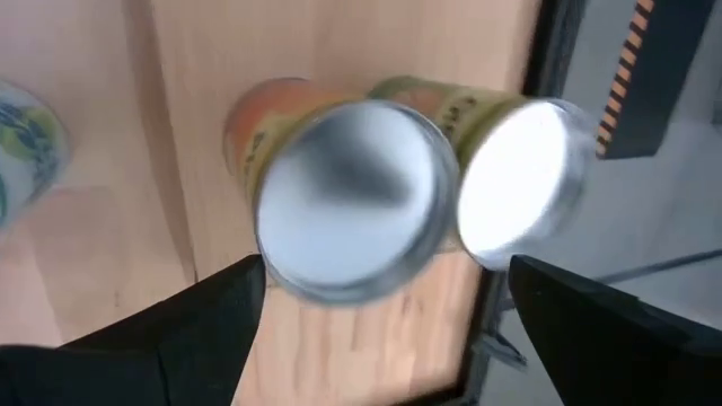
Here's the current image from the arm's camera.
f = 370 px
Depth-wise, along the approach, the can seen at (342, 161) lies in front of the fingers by 0.6 centimeters.
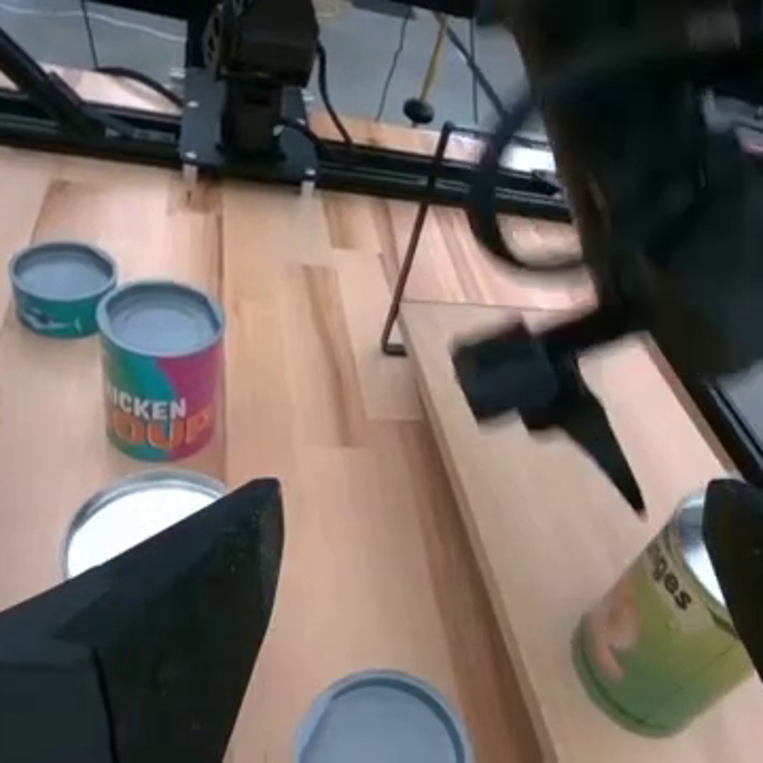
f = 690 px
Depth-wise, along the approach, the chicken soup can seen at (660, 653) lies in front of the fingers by 12.4 centimeters.
